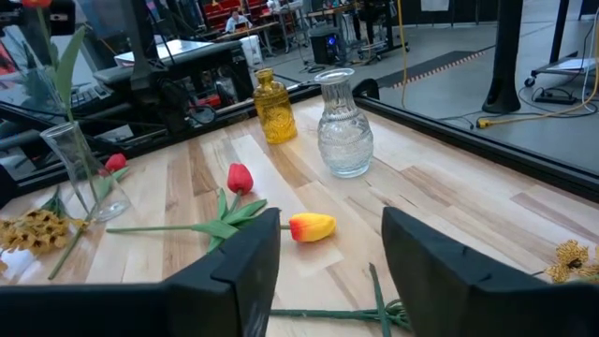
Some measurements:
Operator: Exceeds 2 centimetres in width: the red tulip at (241, 176)?
Robot: Yes.
Operator: camera to the red tulip at (241, 176) distance pls
Robot: 41.3 centimetres.
